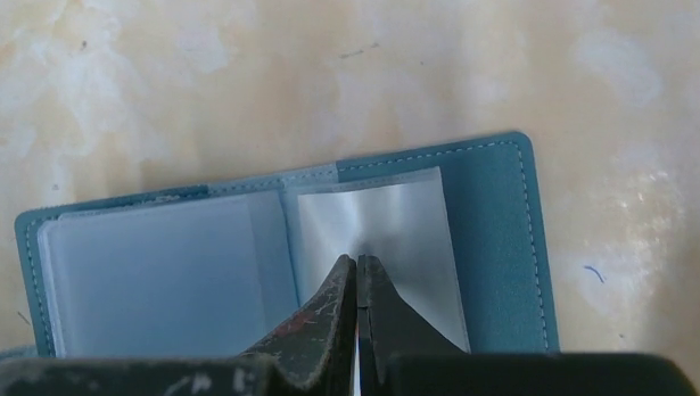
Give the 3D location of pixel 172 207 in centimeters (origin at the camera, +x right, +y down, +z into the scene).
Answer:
(-5.4, 0.3, 15.2)

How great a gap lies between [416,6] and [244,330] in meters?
0.11

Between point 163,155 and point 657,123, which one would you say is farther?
point 163,155

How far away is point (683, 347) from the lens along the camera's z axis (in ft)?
0.43

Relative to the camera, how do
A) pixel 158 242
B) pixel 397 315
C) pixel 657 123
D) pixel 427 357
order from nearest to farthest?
1. pixel 427 357
2. pixel 397 315
3. pixel 657 123
4. pixel 158 242

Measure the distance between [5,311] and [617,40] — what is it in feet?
0.80

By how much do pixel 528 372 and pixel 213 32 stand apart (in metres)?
0.16

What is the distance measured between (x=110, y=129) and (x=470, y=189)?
13.0 cm

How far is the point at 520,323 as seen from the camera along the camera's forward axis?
0.14 metres

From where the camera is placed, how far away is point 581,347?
138 mm

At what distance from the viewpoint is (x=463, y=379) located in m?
0.03

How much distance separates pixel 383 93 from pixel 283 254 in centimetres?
5.9

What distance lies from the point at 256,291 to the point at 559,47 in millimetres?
115

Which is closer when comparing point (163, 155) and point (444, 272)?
point (444, 272)

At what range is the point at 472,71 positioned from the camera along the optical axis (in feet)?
0.46

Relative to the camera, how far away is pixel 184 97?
0.17m

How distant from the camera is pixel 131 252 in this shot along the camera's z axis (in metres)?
0.15

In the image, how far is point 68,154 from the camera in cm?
18.8

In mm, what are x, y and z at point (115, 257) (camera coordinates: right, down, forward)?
(-69, 18, 149)

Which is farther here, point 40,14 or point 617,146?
point 40,14

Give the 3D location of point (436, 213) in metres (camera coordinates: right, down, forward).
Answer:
(0.025, 0.004, 0.142)

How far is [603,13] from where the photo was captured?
0.13 m

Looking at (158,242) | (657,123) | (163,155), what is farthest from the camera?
(163,155)
